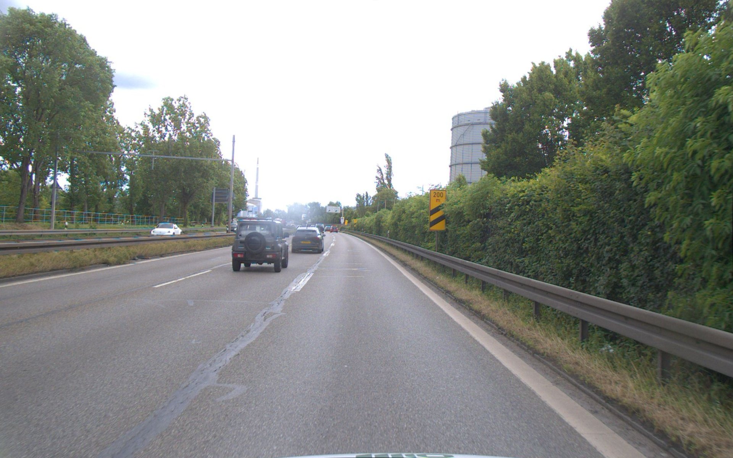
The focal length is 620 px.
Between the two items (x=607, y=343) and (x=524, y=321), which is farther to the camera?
(x=524, y=321)

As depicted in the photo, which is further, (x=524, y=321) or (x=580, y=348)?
(x=524, y=321)

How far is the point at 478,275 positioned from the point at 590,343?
6421 mm

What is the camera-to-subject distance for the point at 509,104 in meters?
31.0

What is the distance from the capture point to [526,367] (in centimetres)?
699

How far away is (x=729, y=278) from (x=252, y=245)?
15.8 m

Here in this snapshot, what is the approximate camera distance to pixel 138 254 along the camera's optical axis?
2535cm

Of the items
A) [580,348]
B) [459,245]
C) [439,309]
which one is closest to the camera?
[580,348]

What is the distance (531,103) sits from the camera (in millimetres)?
29850

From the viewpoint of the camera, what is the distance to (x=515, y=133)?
2939 cm

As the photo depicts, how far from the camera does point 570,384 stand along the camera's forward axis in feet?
20.6

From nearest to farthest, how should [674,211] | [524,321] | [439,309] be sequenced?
[674,211] → [524,321] → [439,309]

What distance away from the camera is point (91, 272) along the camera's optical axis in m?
18.9

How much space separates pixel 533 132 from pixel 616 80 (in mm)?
10635

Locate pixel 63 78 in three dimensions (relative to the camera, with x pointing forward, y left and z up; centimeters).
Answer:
(4534, 2273, 1026)

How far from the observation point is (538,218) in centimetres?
1255

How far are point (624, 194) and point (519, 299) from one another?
15.9 feet

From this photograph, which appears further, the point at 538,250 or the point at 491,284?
the point at 491,284

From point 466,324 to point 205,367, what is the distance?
15.9ft

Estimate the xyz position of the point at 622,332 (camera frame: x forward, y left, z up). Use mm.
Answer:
(6499, -2633, -1079)

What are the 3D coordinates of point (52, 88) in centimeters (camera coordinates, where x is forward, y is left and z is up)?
(4035, 2097, 852)

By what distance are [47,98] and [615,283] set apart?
1647 inches

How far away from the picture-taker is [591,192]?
368 inches
